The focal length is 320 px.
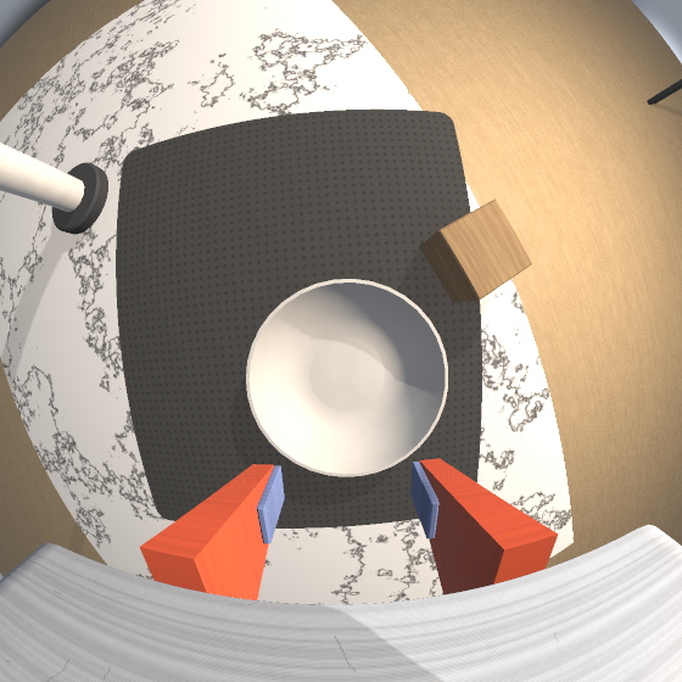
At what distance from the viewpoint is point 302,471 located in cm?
31.1

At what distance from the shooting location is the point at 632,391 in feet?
3.944

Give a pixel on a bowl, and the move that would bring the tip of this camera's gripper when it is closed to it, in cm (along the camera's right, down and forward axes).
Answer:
(347,378), offset (0.4, -1.1, 20.1)

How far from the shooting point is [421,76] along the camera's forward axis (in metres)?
1.067

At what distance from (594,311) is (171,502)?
165.9 cm

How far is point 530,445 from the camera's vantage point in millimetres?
313

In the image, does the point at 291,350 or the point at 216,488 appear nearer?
the point at 291,350

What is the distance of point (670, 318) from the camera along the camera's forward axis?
46.15 inches

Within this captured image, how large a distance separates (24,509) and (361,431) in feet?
8.817

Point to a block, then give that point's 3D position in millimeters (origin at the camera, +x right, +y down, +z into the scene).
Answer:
(476,253), at (107, -69, 232)

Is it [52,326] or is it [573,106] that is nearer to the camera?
[52,326]

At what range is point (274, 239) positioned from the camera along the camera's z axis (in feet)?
0.955

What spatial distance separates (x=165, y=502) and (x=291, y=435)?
204 mm

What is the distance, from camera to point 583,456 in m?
1.225

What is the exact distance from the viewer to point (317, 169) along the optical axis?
0.937ft

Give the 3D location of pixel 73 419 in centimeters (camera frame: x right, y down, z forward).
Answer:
(-34.6, 10.2, 30.6)

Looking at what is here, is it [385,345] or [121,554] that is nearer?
[385,345]

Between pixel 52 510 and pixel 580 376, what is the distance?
3.062m

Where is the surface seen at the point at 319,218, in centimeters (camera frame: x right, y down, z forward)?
(-2.0, -11.6, 29.0)
